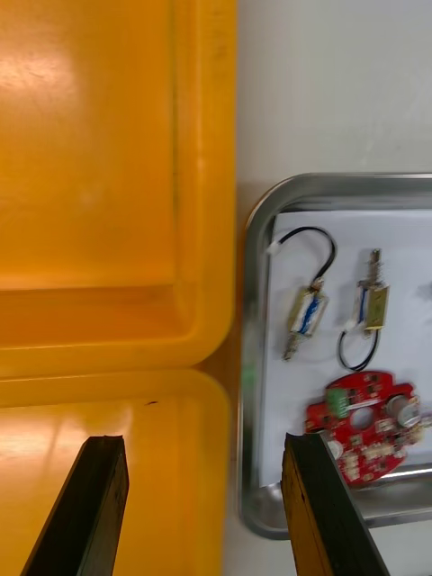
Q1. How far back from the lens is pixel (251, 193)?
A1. Approx. 0.213m.

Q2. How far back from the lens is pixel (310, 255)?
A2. Approx. 0.228m.

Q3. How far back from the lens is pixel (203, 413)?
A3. Approx. 0.172m.

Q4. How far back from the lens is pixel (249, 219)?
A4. Approx. 0.190m.

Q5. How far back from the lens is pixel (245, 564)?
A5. Approx. 0.295m.

